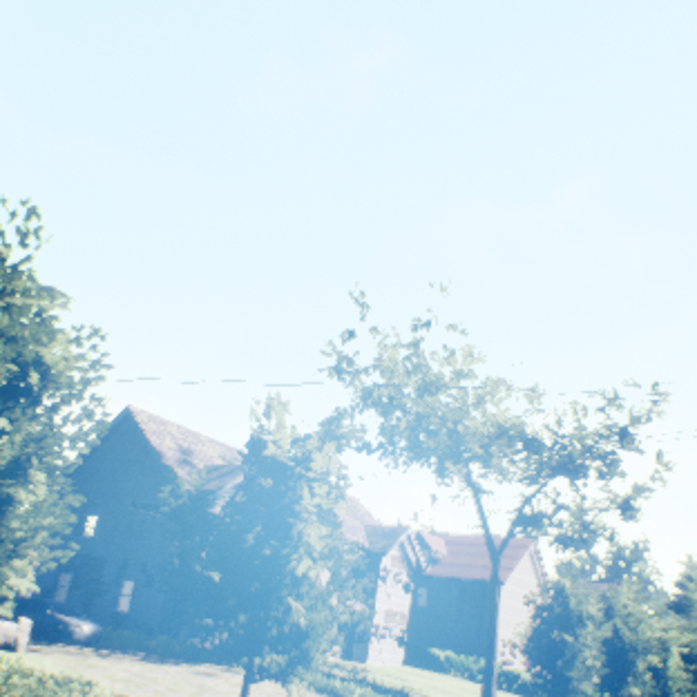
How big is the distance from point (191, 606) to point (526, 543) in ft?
161

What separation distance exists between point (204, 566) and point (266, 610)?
137 centimetres

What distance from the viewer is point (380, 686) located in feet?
101

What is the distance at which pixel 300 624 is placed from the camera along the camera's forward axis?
12543 millimetres

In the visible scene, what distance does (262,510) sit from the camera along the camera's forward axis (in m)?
12.5

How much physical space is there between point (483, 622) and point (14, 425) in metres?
49.0

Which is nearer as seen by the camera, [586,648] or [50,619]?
[586,648]

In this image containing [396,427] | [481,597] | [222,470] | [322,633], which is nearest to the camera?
[322,633]

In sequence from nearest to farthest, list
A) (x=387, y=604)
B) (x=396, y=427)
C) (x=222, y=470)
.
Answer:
1. (x=222, y=470)
2. (x=396, y=427)
3. (x=387, y=604)

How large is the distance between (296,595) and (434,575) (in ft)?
146

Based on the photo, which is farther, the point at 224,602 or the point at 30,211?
the point at 224,602

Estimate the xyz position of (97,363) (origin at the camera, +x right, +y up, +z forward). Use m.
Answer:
(-3.60, -0.31, 10.53)

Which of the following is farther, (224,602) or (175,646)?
(175,646)

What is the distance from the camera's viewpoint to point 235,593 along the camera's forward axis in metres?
12.0

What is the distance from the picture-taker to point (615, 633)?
30.2 m

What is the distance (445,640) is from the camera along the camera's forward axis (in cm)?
5225

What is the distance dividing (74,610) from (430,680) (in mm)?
20823

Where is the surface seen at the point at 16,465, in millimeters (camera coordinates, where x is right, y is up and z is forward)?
(-3960, -1483, 8609)

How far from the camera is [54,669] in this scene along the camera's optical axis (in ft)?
68.8

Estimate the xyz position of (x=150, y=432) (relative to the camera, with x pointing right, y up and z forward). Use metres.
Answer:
(-9.93, -4.56, 36.33)

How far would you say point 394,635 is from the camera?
44503 mm

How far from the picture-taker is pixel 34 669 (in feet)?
66.1

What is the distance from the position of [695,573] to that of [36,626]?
56.9 m
